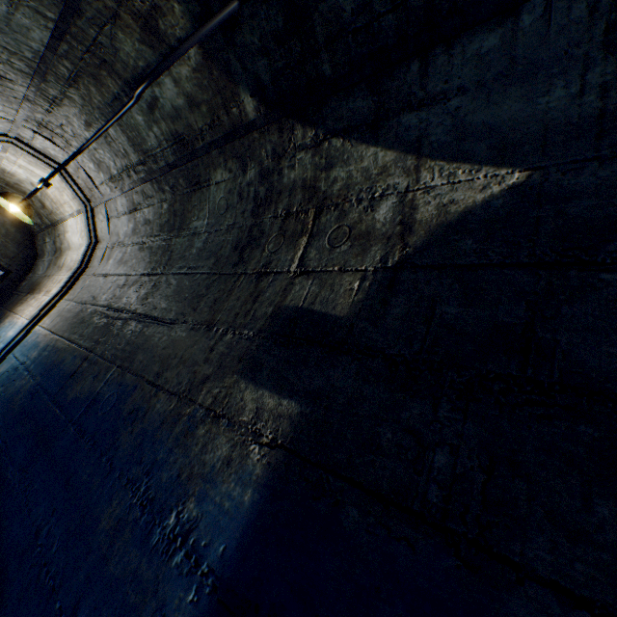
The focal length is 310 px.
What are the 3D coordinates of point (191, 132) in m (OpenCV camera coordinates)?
(-0.76, -1.14, 2.00)

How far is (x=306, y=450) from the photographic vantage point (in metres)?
0.84

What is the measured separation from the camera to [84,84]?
2.11 meters

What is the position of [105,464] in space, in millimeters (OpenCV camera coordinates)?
(-820, 629, 1247)

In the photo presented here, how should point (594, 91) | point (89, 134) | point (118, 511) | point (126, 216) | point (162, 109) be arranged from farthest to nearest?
1. point (126, 216)
2. point (89, 134)
3. point (162, 109)
4. point (118, 511)
5. point (594, 91)

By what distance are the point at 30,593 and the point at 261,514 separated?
938 millimetres

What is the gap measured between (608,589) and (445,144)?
3.91ft

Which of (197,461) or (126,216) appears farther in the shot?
(126,216)

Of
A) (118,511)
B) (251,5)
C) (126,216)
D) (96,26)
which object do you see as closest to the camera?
(118,511)

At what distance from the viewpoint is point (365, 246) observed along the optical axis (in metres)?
1.20

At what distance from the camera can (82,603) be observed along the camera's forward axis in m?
0.90

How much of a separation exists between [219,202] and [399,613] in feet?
6.71

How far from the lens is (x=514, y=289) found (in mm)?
812

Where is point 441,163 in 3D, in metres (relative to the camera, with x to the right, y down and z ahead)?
(0.48, -0.52, 1.11)

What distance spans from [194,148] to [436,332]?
2.00 m

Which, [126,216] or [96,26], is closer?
[96,26]

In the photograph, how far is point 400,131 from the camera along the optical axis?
3.95 ft

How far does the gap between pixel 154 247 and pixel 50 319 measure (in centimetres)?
157

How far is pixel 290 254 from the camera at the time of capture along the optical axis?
1447mm

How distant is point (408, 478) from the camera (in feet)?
2.23

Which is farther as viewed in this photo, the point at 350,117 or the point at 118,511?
the point at 350,117

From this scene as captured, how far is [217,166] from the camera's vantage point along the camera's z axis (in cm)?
198

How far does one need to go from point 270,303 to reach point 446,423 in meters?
0.85
